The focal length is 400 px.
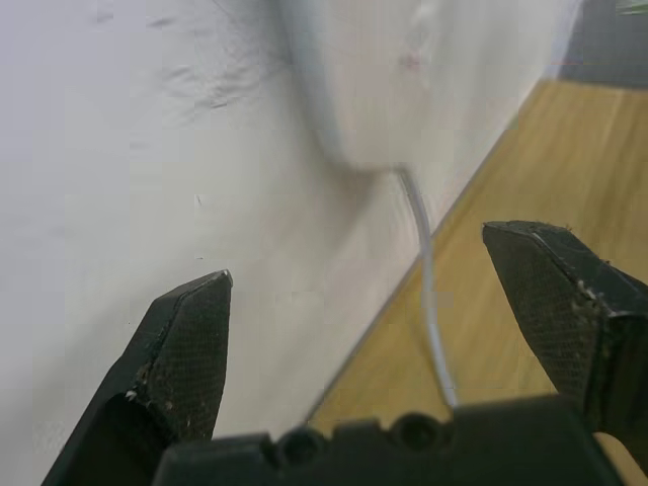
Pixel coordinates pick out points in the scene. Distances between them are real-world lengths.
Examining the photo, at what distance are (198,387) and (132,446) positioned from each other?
1.7 cm

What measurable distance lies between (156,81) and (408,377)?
0.219 meters

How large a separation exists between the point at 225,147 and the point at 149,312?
6.8 cm

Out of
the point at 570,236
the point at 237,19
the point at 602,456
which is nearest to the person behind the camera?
the point at 602,456

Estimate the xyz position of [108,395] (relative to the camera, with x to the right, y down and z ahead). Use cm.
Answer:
(-3.5, 2.4, 6.3)

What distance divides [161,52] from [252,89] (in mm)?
33

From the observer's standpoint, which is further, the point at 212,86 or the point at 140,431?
the point at 212,86

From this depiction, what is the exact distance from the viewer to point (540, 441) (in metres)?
0.054

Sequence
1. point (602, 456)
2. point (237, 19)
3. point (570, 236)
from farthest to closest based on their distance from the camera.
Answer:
point (237, 19) → point (570, 236) → point (602, 456)

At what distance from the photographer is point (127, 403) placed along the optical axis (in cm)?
6.3

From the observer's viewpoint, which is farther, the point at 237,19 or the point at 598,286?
the point at 237,19

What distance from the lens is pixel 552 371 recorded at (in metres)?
0.078

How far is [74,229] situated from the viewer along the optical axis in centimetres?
10.5

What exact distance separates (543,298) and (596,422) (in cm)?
2.3

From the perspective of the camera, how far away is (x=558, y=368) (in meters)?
0.076

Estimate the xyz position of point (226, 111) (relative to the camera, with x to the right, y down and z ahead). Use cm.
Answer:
(-3.2, -4.2, 12.8)

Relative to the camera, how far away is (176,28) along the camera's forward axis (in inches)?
4.17

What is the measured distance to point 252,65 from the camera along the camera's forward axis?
128 millimetres

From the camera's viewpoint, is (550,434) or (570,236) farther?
(570,236)

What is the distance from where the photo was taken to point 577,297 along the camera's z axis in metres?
0.068

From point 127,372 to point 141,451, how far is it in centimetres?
1.3

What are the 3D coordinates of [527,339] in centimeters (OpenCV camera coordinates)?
(4.5, 2.2, 8.9)

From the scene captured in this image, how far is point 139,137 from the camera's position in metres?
0.110
